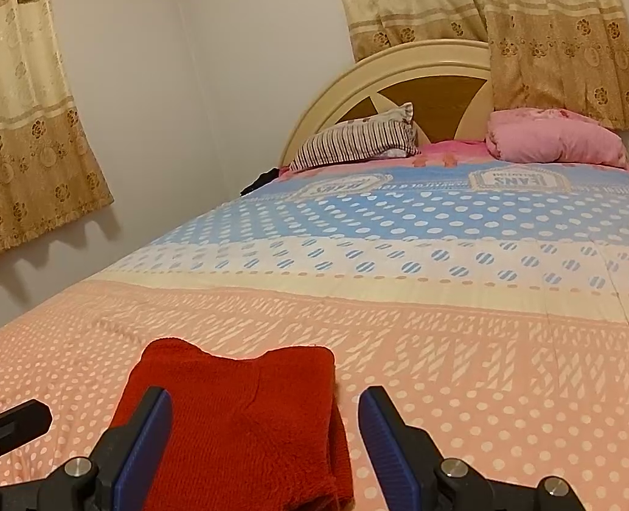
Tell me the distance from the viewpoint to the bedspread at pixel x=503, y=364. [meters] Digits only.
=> 0.32
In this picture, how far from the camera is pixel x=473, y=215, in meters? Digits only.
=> 0.73
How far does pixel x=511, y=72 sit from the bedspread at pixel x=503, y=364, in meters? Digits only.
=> 1.63
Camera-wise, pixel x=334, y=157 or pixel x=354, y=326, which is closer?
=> pixel x=354, y=326
